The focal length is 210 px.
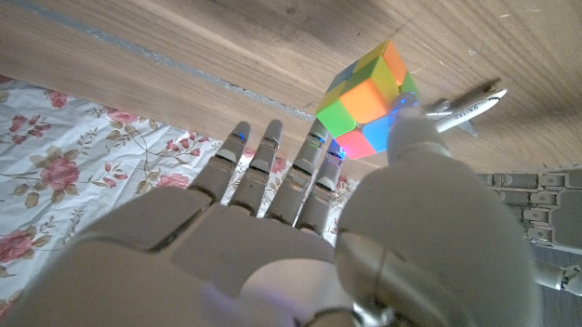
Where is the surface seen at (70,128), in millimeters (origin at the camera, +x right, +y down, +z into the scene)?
(-441, -64, 424)

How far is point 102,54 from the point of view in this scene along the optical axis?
11.13 inches

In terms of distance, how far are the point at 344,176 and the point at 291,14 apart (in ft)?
1.813

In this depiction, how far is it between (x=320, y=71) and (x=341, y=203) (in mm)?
487

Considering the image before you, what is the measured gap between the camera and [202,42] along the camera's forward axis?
0.236 meters

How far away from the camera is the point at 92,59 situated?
298 millimetres

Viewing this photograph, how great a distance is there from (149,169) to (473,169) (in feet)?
2.390

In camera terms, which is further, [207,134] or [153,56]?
[207,134]

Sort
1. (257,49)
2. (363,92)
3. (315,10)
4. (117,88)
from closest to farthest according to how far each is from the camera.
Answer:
1. (363,92)
2. (315,10)
3. (257,49)
4. (117,88)

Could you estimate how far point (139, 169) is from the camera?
1.514 feet

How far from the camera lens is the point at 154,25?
22.5 centimetres

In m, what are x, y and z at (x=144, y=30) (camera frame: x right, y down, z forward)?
(-0.159, -0.134, 0.233)

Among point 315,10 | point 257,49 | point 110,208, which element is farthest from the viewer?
point 110,208

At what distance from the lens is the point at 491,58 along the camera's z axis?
199mm

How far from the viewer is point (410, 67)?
22.3 centimetres

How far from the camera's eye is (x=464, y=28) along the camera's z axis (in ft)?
0.580

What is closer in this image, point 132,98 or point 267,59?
point 267,59

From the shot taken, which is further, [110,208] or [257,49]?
[110,208]

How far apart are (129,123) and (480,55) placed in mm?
600

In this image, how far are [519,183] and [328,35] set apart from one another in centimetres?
30.1

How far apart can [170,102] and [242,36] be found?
0.234m

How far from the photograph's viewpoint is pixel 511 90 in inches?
9.14

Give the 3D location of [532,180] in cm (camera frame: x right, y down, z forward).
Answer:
(30.4, 2.0, 25.7)
